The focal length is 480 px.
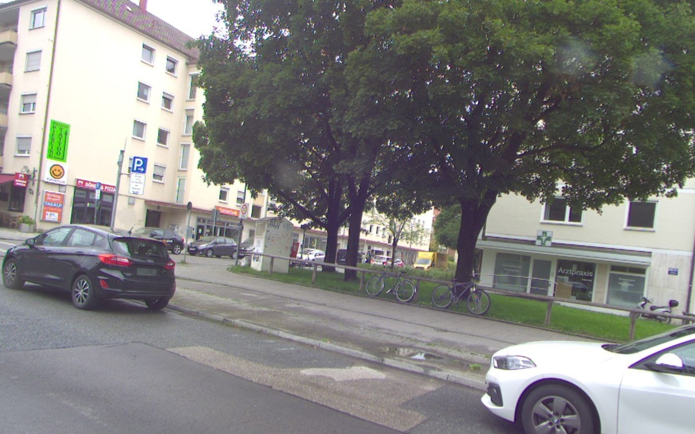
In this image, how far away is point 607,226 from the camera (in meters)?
24.9

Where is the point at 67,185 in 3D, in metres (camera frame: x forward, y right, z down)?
(32.74, -18.41, -1.93)

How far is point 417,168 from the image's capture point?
14181 mm

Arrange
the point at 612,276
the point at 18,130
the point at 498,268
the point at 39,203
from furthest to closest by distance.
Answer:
the point at 18,130 > the point at 39,203 > the point at 498,268 > the point at 612,276

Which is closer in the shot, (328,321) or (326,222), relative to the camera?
(328,321)

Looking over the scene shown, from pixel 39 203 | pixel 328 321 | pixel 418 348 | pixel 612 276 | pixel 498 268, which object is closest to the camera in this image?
pixel 418 348

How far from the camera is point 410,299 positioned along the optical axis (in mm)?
14415

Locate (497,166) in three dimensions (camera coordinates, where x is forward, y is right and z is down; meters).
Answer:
(12.68, 3.93, -1.25)

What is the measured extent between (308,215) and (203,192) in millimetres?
19203

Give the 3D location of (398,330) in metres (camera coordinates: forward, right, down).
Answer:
(9.87, 1.06, 2.28)

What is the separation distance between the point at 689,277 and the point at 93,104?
121 feet

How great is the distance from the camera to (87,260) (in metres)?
8.61

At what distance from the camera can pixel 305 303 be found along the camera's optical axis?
12.2m

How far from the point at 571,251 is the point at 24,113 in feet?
115

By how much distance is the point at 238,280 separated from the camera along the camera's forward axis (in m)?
15.6

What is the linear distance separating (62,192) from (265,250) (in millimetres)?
20836

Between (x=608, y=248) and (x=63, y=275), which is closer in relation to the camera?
(x=63, y=275)

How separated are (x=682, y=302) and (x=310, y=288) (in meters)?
18.9

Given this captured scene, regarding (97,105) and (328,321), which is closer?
(328,321)

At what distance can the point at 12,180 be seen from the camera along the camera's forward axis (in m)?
31.7

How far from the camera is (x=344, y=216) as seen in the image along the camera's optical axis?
23.8 m

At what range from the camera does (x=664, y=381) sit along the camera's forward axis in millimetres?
3989

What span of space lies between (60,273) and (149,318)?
201 cm
